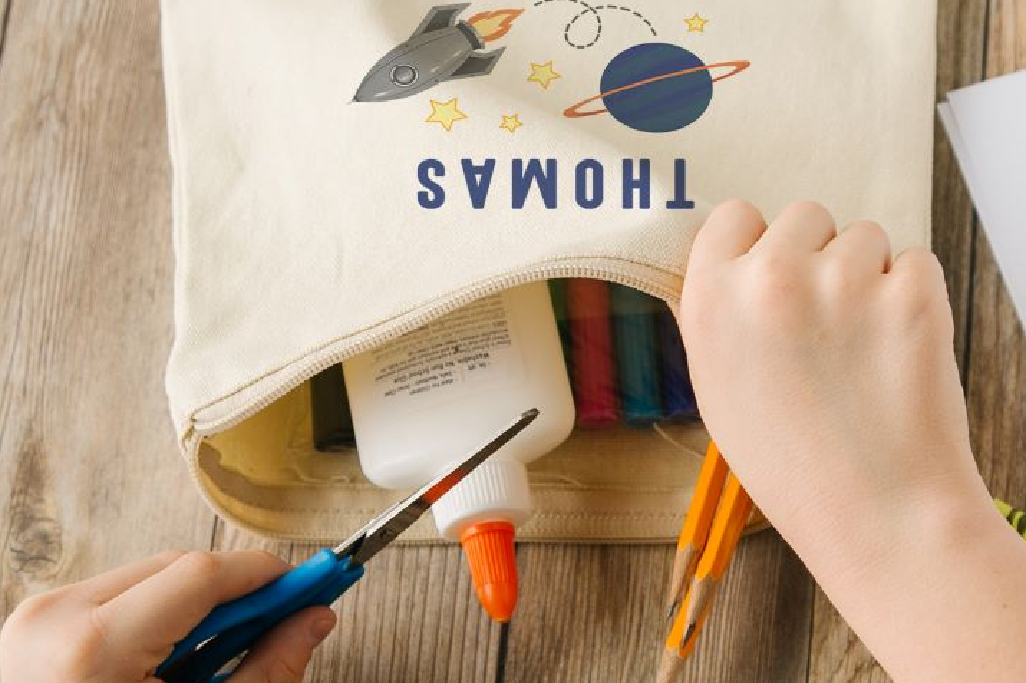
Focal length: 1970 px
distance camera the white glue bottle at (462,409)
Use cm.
56.6
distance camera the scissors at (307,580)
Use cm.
54.7
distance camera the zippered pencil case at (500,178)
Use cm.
56.9
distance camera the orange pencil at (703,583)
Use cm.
56.9
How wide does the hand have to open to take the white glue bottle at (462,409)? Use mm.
63
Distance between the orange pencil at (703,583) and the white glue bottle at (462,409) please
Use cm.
8.5
